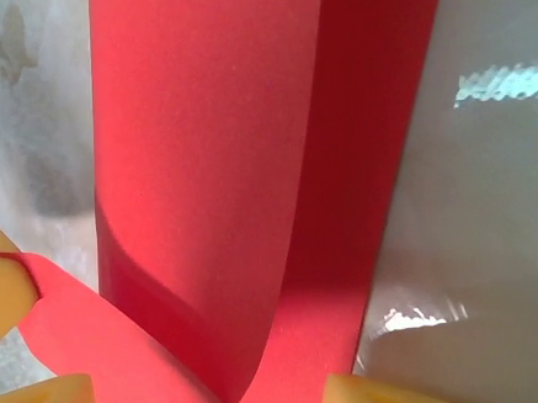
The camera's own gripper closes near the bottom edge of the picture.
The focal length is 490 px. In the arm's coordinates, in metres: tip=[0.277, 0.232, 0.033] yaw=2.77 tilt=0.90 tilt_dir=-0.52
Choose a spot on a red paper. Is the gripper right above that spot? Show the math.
Red paper: at (207, 134)
Spot straight below the gripper: (282, 356)
Error right in the image: about -0.020 m
Error up in the image: about 0.047 m
Image right, in the arm's axes = (cos(yaw), sin(yaw)) = (cos(2.77), sin(2.77)) = (-0.932, 0.363)
Image up, in the arm's axes = (-sin(yaw), cos(yaw)) = (-0.363, -0.932)
Move = error right * image right + error up * image up = -0.020 * (-0.932, 0.363) + 0.047 * (-0.363, -0.932) = (0.002, -0.051) m
New position = tip + move = (0.277, 0.232) + (0.002, -0.051) = (0.279, 0.181) m
Length of the move = sqrt(0.002^2 + (-0.051)^2) = 0.051 m
Lined up (within 0.02 m)? 0.051 >= 0.02, so no
